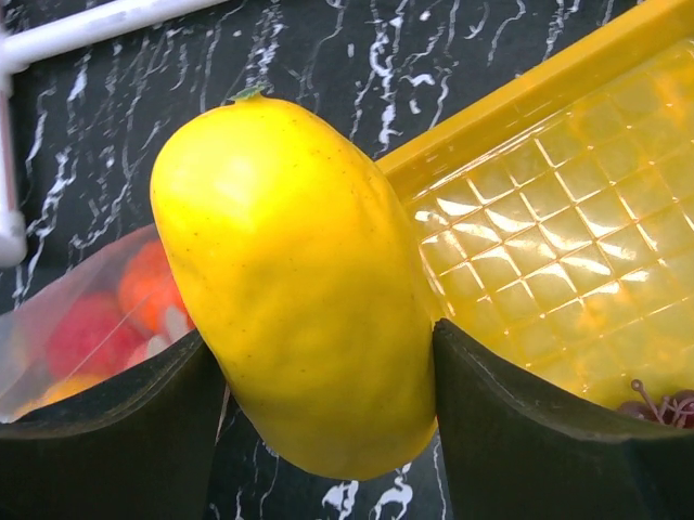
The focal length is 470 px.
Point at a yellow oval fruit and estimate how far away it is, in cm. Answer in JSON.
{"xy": [285, 226], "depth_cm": 9.2}
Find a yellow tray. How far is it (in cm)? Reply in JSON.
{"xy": [598, 190], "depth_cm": 30.5}
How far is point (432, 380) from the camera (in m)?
0.14
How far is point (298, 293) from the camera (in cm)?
9.9
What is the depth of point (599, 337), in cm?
30.2
